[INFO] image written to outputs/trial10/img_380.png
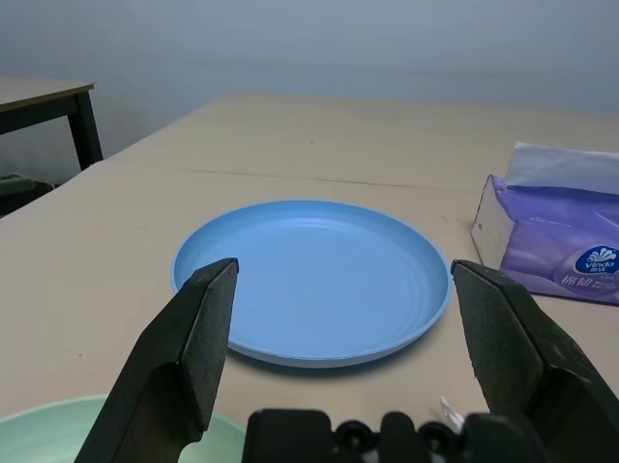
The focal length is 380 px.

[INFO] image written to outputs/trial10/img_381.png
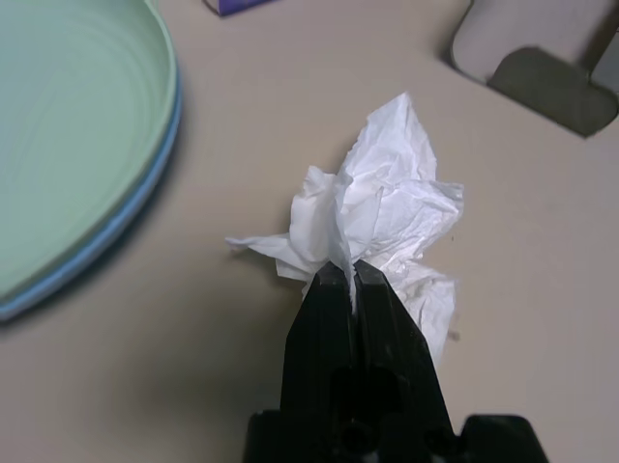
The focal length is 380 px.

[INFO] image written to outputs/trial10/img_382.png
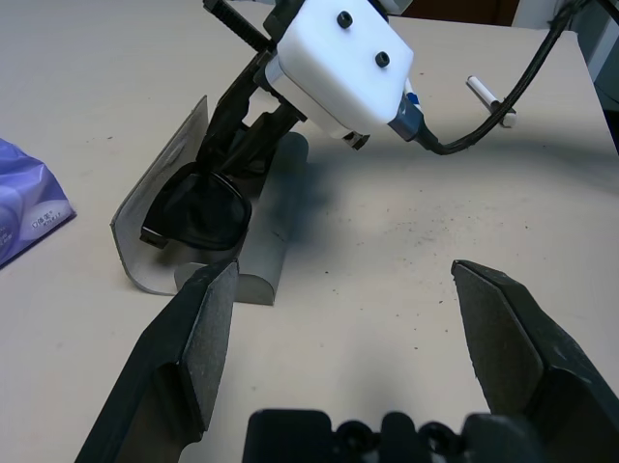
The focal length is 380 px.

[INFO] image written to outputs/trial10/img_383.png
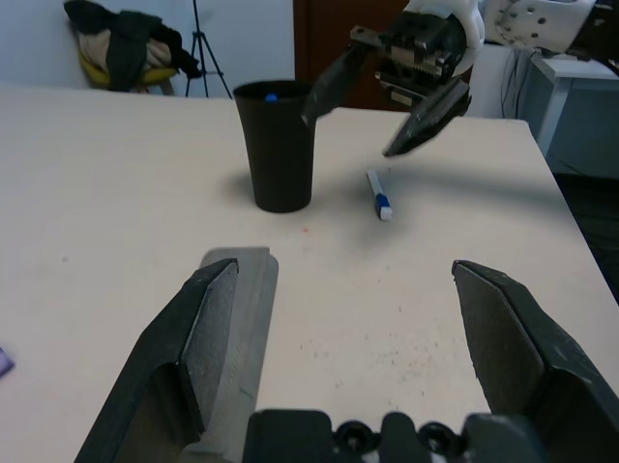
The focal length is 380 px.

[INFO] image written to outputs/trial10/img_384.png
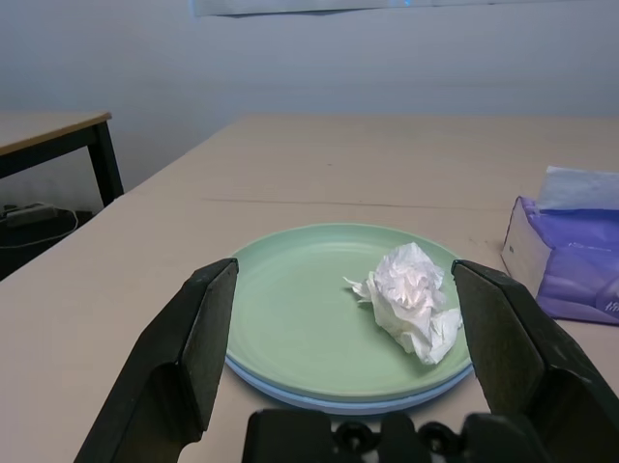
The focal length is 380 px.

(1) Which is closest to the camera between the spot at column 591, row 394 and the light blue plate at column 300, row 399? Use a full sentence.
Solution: Comparing the spot at column 591, row 394 with the light blue plate at column 300, row 399, the nearer to the camera is the spot at column 591, row 394.
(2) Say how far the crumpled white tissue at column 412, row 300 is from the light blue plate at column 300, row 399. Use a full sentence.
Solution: Taking depth into account, the crumpled white tissue at column 412, row 300 and the light blue plate at column 300, row 399 are 8.1 centimetres apart.
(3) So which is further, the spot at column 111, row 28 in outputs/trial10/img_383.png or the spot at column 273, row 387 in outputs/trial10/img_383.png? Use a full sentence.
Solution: In terms of distance to the camera, between the spot at column 111, row 28 in outputs/trial10/img_383.png and the spot at column 273, row 387 in outputs/trial10/img_383.png the larger belongs to the spot at column 111, row 28 in outputs/trial10/img_383.png.
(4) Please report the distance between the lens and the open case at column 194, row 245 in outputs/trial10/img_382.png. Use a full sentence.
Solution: In camera coordinates, the open case at column 194, row 245 in outputs/trial10/img_382.png has a depth of 22.2 centimetres.
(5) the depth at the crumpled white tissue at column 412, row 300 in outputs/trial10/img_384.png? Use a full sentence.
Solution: The z-distance from the camera to the crumpled white tissue at column 412, row 300 in outputs/trial10/img_384.png is 21.4 centimetres.
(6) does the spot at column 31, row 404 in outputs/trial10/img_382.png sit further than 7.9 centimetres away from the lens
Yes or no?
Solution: Yes.
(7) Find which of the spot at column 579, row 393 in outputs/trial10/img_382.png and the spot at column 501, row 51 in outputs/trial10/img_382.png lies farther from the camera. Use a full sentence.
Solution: Of the pair the spot at column 579, row 393 in outputs/trial10/img_382.png and the spot at column 501, row 51 in outputs/trial10/img_382.png, the one farther out is the spot at column 501, row 51 in outputs/trial10/img_382.png.
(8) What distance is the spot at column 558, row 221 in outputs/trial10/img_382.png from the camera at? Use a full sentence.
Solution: As far as I can tell, the spot at column 558, row 221 in outputs/trial10/img_382.png is 25.9 centimetres from the camera.
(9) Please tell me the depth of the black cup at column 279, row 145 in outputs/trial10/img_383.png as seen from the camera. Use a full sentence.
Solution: The range from the camera to the black cup at column 279, row 145 in outputs/trial10/img_383.png is 33.9 centimetres.
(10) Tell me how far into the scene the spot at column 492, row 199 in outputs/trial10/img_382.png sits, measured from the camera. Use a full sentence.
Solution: Seen from the camera, the spot at column 492, row 199 in outputs/trial10/img_382.png lies at a depth of 27.8 centimetres.
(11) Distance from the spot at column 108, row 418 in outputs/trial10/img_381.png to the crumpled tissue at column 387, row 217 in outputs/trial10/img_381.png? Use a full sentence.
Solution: The distance of the crumpled tissue at column 387, row 217 in outputs/trial10/img_381.png from the spot at column 108, row 418 in outputs/trial10/img_381.png is about 11.1 centimetres.
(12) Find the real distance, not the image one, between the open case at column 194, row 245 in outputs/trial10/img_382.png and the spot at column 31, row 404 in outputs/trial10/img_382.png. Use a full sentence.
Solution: Between the open case at column 194, row 245 in outputs/trial10/img_382.png and the spot at column 31, row 404 in outputs/trial10/img_382.png, the distance is 10.6 centimetres.
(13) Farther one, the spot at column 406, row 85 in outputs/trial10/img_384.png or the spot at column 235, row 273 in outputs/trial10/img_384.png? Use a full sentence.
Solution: Comparing the spot at column 406, row 85 in outputs/trial10/img_384.png with the spot at column 235, row 273 in outputs/trial10/img_384.png, the object at greater depth is the spot at column 406, row 85 in outputs/trial10/img_384.png.
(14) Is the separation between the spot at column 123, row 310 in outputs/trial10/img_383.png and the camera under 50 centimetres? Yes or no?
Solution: Yes.
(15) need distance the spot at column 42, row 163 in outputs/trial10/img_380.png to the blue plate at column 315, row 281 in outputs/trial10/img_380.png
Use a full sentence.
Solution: The segment joining the spot at column 42, row 163 in outputs/trial10/img_380.png and the blue plate at column 315, row 281 in outputs/trial10/img_380.png has a length of 204.7 centimetres.
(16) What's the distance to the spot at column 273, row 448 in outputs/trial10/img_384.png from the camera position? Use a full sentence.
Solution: The distance between the lens and the spot at column 273, row 448 in outputs/trial10/img_384.png is 5.5 centimetres.
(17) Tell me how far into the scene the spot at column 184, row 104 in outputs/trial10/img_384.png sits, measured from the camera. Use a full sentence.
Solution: The spot at column 184, row 104 in outputs/trial10/img_384.png is at a depth of 145.3 centimetres.
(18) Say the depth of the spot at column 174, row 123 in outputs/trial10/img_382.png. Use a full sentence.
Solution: The spot at column 174, row 123 in outputs/trial10/img_382.png appears at a camera distance of 37.1 centimetres.
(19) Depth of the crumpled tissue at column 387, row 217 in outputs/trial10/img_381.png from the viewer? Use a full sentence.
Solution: The estimated depth of the crumpled tissue at column 387, row 217 in outputs/trial10/img_381.png from the camera is 12.5 centimetres.
